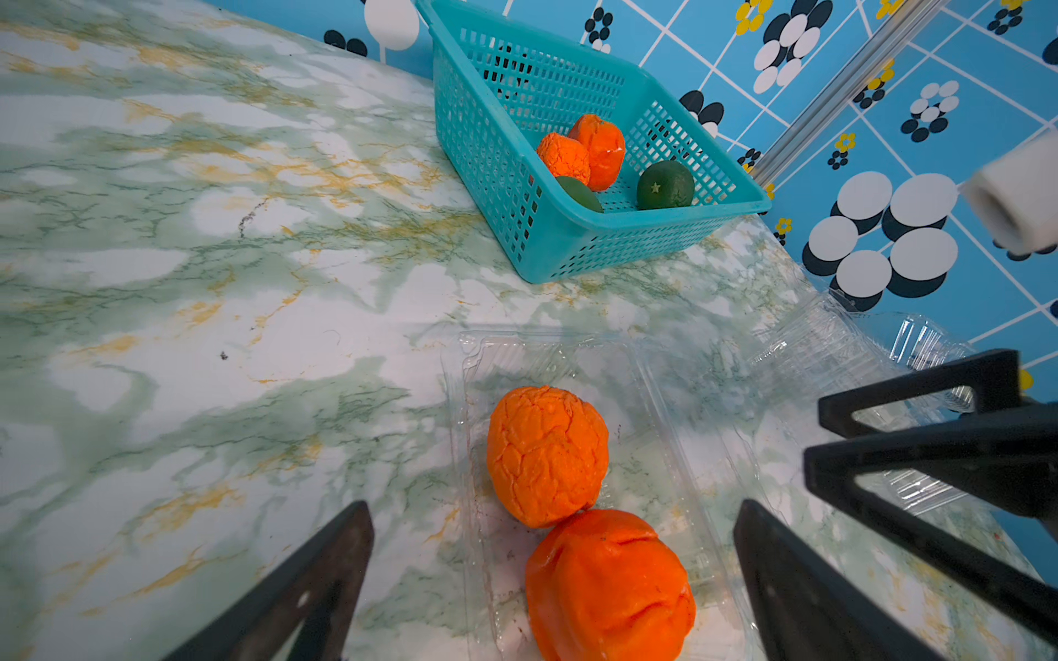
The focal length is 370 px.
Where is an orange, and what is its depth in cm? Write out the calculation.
Pixel: (549, 437)
Opposite edges: (487, 456), (608, 456)
Apparent size = 608 - 487 = 121 px
Real size: about 6.5 cm
Distance = focal length * real size / apparent size = 370 * 6.5 / 121 = 19.9 cm
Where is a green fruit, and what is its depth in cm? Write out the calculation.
Pixel: (667, 182)
Opposite edges: (637, 187), (694, 181)
Apparent size = sqrt((694 - 637)^2 + (187 - 181)^2) = 57 px
Real size: about 6.8 cm
Distance = focal length * real size / apparent size = 370 * 6.8 / 57 = 44.1 cm
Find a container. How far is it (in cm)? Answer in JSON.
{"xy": [494, 361], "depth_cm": 26.7}
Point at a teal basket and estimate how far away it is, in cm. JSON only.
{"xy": [516, 81], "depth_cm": 41.3}
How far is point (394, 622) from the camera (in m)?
0.17
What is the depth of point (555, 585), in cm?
16.5
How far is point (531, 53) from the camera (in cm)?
40.0
